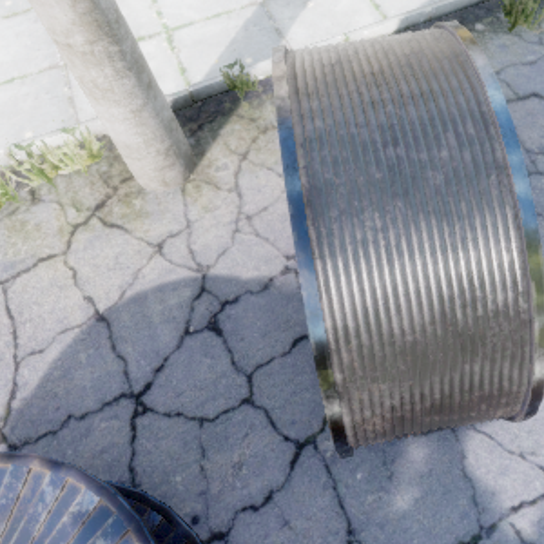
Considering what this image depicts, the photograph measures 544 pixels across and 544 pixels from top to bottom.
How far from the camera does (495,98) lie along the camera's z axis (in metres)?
2.08

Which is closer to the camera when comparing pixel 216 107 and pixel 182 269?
pixel 182 269

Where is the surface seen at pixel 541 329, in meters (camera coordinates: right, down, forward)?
(1.02, 0.22, 2.12)

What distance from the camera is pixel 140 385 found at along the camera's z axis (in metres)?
4.14

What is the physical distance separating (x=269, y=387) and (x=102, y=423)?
105 centimetres

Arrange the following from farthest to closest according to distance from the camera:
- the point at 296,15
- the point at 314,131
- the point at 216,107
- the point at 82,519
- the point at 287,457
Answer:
the point at 296,15
the point at 216,107
the point at 287,457
the point at 82,519
the point at 314,131

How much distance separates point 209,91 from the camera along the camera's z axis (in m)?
5.13

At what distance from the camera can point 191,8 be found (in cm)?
581

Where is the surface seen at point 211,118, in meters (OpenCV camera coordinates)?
(-0.51, -1.36, 5.08)

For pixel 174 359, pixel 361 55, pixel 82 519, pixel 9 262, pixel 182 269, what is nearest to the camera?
pixel 361 55

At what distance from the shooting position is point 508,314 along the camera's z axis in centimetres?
214

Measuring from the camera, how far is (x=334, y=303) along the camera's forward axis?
2.16 metres

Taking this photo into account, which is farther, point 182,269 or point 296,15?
point 296,15

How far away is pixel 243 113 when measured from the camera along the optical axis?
5.04m

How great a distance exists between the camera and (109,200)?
4.87 meters

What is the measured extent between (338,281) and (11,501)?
1892 millimetres

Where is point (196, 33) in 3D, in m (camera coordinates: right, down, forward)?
(-0.73, -2.36, 5.62)

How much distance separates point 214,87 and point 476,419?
3.66 meters

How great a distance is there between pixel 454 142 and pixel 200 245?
273 cm

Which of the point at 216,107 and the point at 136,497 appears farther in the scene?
the point at 216,107

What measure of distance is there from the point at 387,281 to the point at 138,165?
291 centimetres

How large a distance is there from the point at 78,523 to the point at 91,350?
153 centimetres

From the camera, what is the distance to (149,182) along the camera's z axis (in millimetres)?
4717
